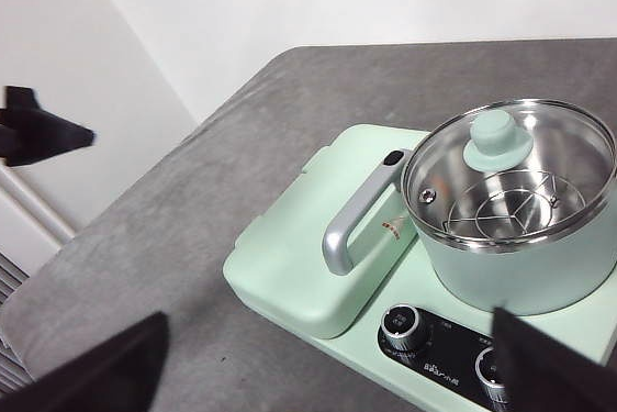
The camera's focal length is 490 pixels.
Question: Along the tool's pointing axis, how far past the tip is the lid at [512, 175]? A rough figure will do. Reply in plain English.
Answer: Ignoring sideways offset, the lid at [512, 175] is ahead of the fingertips along the tool axis by 25 centimetres.

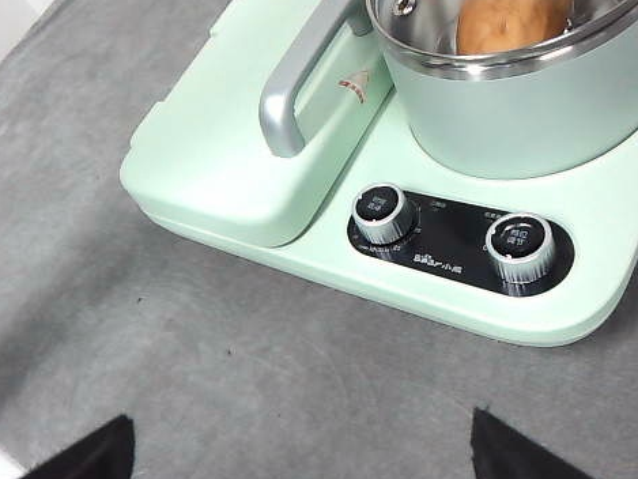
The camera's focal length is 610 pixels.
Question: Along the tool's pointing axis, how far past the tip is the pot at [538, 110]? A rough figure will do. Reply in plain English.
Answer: Ignoring sideways offset, the pot at [538, 110] is ahead of the fingertips along the tool axis by 22 centimetres.

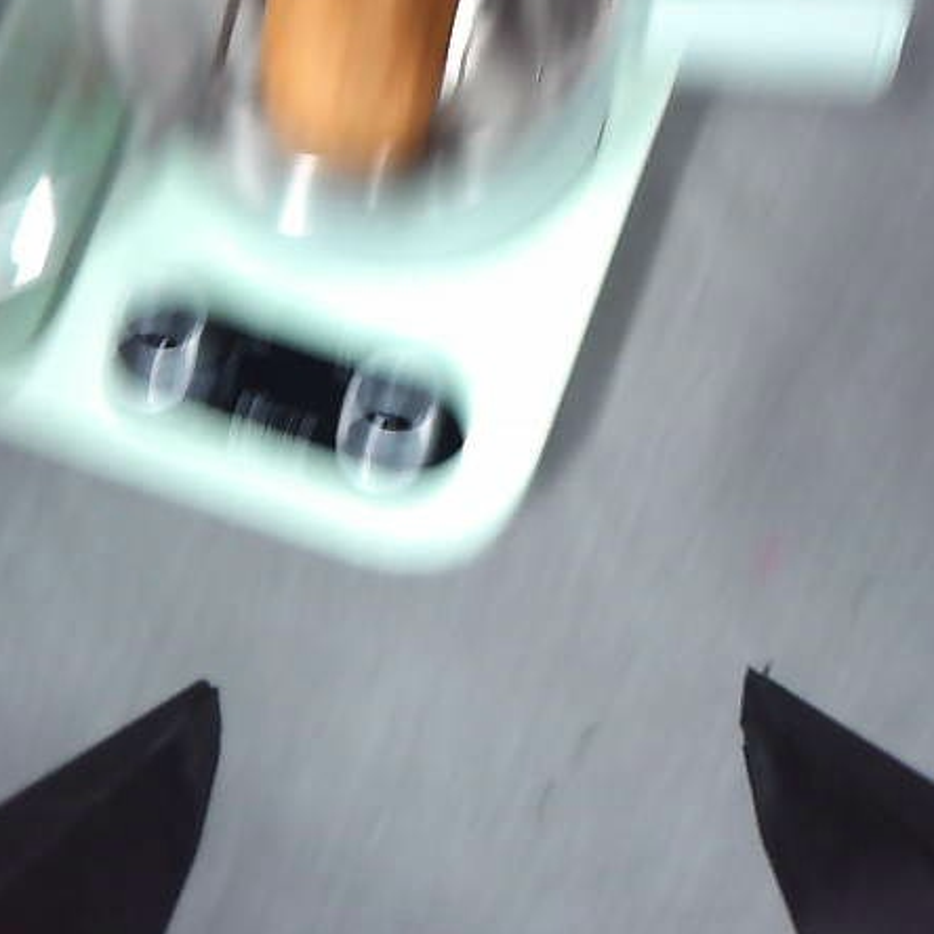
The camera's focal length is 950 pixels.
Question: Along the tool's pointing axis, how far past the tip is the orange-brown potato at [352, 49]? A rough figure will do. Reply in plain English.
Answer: Ignoring sideways offset, the orange-brown potato at [352, 49] is ahead of the fingertips along the tool axis by 20 centimetres.

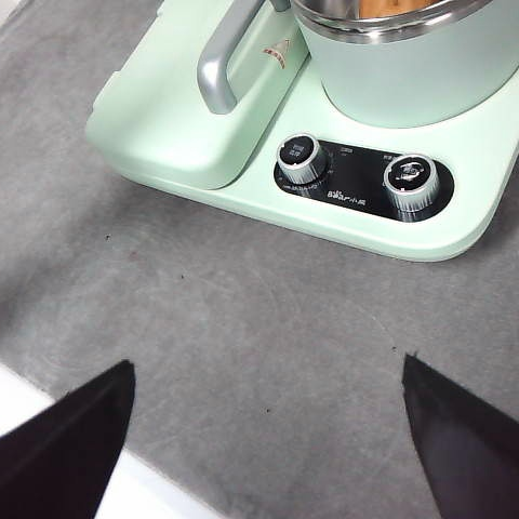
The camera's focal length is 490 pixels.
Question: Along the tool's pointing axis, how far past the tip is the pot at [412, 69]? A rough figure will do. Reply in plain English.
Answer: Ignoring sideways offset, the pot at [412, 69] is ahead of the fingertips along the tool axis by 22 centimetres.

